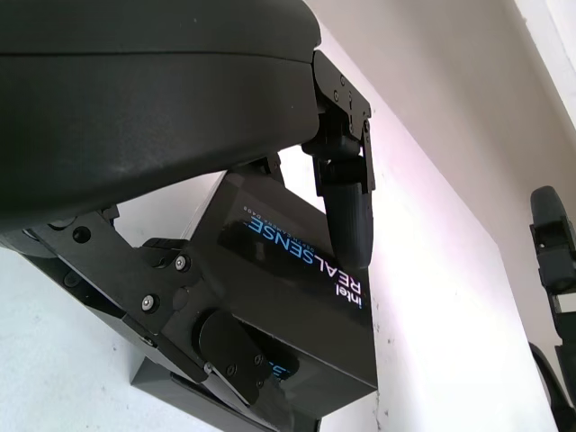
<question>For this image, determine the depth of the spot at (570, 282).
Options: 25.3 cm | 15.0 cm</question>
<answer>25.3 cm</answer>
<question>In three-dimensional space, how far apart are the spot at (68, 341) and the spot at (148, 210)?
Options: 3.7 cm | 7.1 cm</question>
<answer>7.1 cm</answer>
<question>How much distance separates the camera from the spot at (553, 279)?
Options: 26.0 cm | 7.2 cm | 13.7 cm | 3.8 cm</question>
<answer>26.0 cm</answer>
